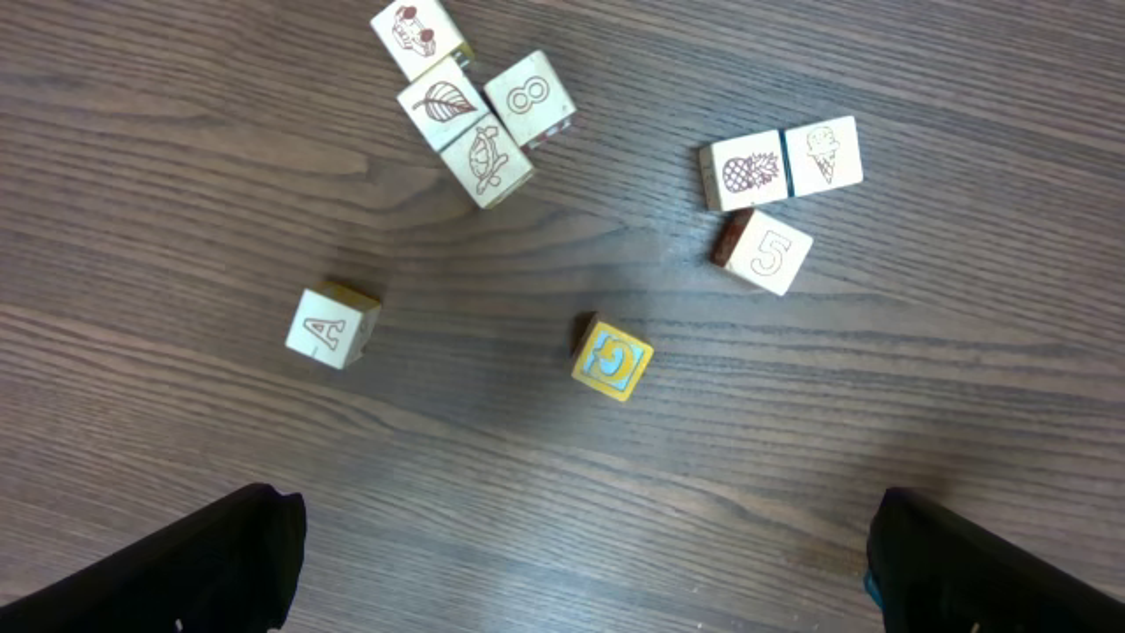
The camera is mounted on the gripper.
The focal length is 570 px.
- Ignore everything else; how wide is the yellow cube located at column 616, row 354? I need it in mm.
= 32
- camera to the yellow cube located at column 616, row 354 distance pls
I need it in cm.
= 26.5
